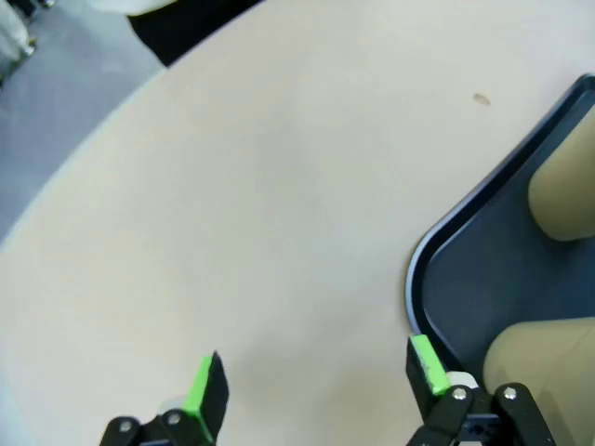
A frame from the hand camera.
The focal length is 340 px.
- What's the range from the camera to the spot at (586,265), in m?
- 0.203 m
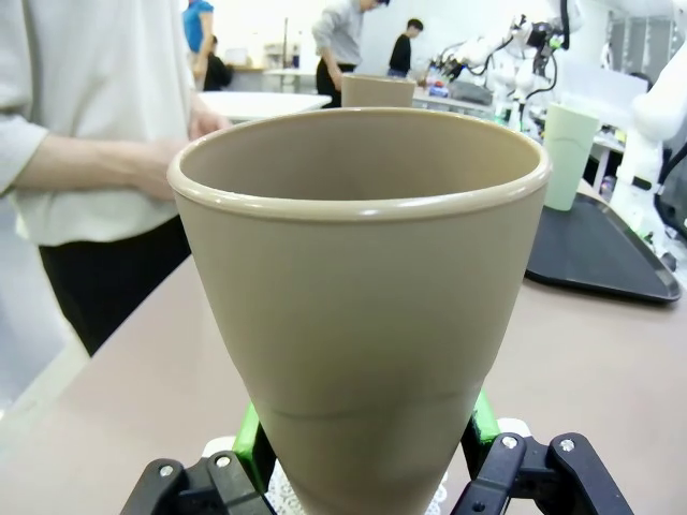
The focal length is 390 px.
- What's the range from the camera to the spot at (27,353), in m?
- 1.226 m
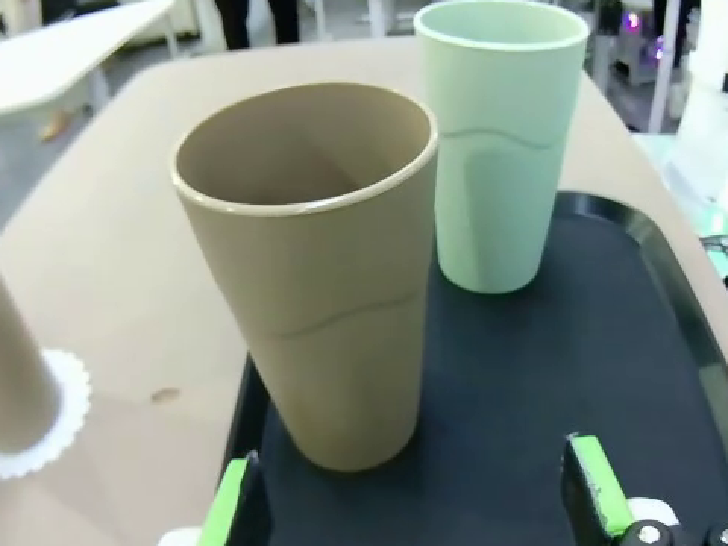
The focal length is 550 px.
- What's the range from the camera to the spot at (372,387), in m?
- 0.207 m
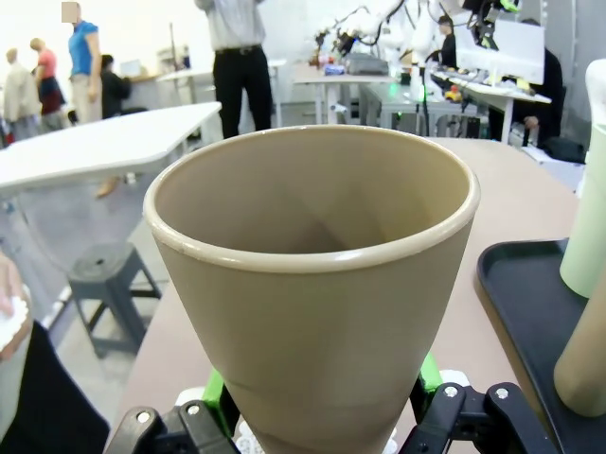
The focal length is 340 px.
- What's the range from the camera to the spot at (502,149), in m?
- 0.621 m
